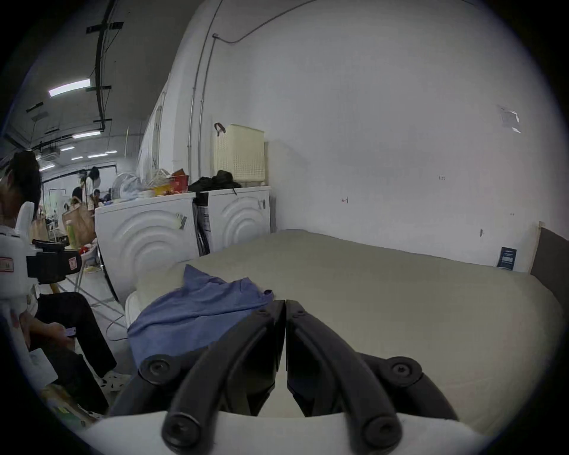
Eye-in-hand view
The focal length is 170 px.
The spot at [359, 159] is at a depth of 0.98 meters.
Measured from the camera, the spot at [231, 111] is 1.64 meters away.
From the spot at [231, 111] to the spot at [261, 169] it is 1.04 meters.
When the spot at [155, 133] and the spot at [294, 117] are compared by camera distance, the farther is the spot at [155, 133].
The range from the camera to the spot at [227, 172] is 1.08 meters.
